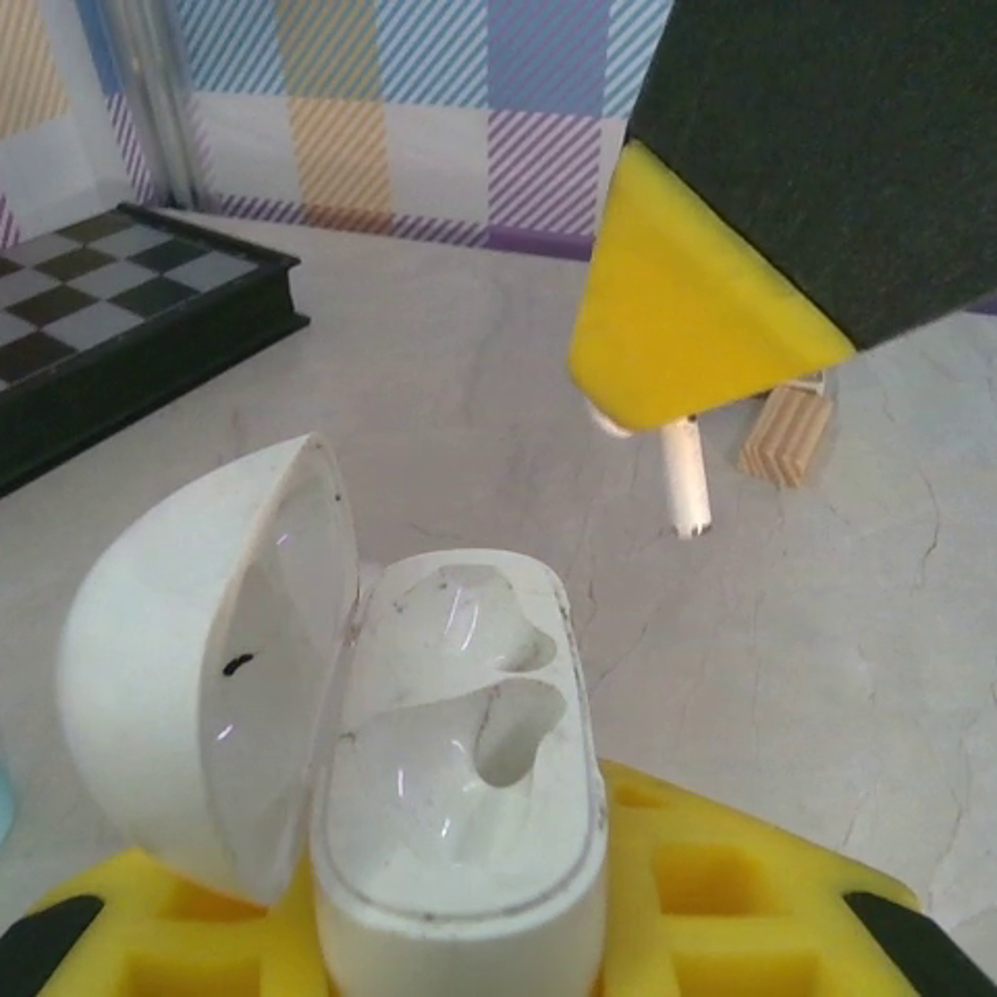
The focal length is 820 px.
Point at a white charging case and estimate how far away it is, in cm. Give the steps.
Pixel: (260, 707)
Opposite edges: (118, 541), (605, 898)
Apparent span = sqrt((605 - 118)**2 + (898 - 541)**2) = 604 px
Real span ~ 4.2 cm
Distance from the camera = focal length * real span / apparent span = 820 * 4.2 / 604 = 5.7 cm
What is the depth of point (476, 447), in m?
0.41
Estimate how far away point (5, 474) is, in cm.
39.1
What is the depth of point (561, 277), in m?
0.55
